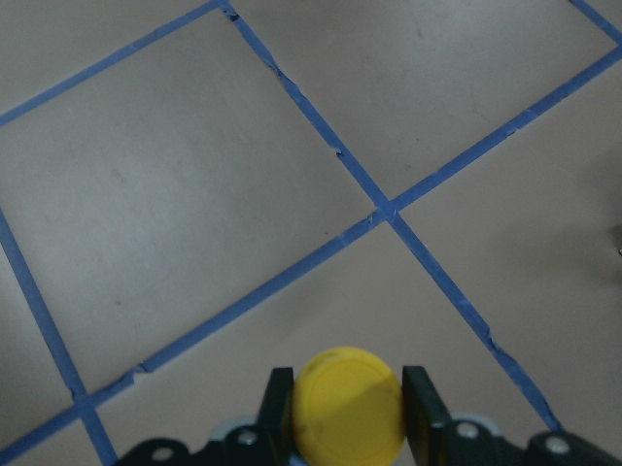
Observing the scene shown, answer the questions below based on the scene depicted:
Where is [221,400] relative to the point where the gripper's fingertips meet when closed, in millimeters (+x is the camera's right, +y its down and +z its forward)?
(-71, 50, 130)

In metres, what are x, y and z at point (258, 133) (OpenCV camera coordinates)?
(-0.042, -0.077, 0.349)

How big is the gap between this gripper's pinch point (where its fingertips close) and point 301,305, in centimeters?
14.8

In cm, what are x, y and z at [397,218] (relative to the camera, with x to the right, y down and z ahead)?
(6.1, -1.0, 32.2)

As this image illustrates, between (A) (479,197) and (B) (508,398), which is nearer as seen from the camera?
(B) (508,398)

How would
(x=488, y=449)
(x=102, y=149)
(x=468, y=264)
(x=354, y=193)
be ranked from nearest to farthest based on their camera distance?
(x=488, y=449) → (x=468, y=264) → (x=354, y=193) → (x=102, y=149)

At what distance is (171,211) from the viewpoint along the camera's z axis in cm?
33.3

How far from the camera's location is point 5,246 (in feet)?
1.086

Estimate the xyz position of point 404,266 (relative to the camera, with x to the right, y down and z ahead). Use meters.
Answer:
(0.063, 0.023, 0.311)

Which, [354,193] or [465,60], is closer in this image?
[354,193]

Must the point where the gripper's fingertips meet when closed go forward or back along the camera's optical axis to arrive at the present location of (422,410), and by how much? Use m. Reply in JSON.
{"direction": "back", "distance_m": 0.031}

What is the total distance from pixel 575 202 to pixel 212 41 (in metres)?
0.310

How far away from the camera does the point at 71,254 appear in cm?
32.6

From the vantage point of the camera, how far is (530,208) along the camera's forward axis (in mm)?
320

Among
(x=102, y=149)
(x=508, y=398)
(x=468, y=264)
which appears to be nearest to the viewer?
(x=508, y=398)

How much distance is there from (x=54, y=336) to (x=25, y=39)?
26.4cm

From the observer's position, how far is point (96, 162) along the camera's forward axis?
0.348 m

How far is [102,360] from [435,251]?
23.7 centimetres

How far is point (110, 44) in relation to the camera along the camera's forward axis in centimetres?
38.4

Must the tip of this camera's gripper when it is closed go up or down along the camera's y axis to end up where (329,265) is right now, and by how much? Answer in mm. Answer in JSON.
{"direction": "up", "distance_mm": 35}

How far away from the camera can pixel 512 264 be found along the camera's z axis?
0.308 m

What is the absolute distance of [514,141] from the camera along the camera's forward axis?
33.7 cm

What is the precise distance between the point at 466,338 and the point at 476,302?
0.025 m

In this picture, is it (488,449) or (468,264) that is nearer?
(488,449)

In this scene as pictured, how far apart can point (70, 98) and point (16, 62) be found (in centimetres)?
6.7

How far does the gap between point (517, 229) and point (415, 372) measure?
0.669ft

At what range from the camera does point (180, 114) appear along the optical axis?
35.9 centimetres
